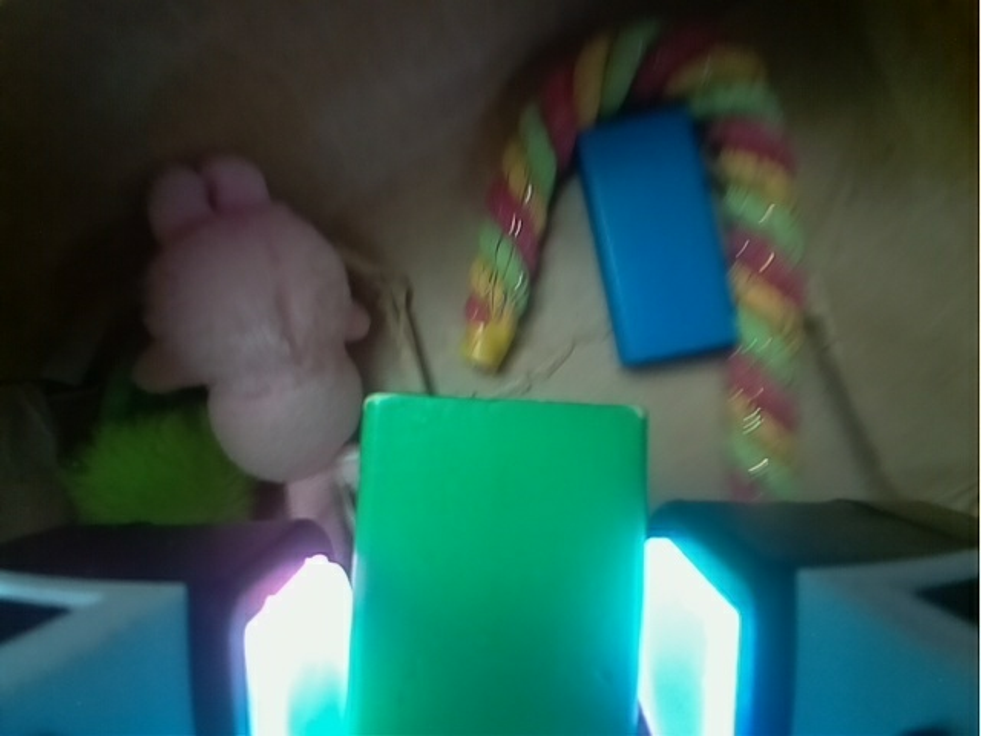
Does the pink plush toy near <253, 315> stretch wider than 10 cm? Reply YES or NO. NO
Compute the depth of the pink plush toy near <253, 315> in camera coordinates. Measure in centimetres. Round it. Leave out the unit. 11
